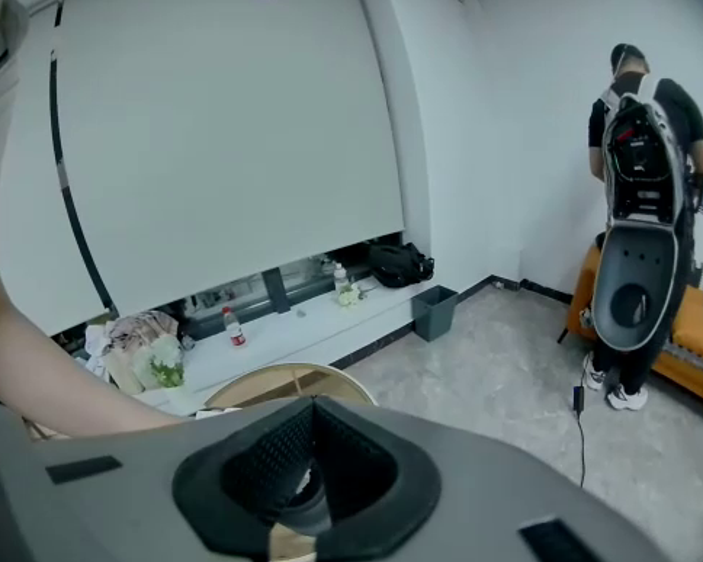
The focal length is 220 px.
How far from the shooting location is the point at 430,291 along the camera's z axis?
4.970ft

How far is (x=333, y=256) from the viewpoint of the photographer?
1.562 m

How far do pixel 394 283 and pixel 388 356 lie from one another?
47.6cm

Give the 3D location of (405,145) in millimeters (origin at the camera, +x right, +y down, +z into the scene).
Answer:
(354, -827, 1245)

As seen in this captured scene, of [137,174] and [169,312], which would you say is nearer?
[137,174]

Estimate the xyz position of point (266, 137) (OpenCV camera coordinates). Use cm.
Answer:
(-37.9, -68.7, 88.1)

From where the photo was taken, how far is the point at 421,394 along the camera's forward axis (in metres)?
1.091

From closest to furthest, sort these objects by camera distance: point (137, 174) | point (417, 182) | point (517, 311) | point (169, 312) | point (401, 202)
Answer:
point (137, 174)
point (169, 312)
point (417, 182)
point (401, 202)
point (517, 311)

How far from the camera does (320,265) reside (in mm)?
1526

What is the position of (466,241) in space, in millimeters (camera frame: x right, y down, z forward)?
(901, -303, 1645)

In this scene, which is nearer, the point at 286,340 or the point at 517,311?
the point at 286,340

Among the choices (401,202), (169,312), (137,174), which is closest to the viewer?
(137,174)

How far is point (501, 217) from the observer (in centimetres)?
182.6

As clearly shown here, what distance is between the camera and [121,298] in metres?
0.692

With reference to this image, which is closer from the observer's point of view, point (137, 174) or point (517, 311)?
point (137, 174)

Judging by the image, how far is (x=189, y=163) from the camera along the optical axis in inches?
28.82

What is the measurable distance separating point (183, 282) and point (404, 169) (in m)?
1.418

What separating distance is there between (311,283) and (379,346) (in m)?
0.612

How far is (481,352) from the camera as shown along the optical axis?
1.304 metres

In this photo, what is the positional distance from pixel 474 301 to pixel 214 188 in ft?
6.760

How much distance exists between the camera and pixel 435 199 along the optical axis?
1.311 meters

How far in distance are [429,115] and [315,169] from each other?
76.8cm

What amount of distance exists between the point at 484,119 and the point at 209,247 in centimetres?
216.6
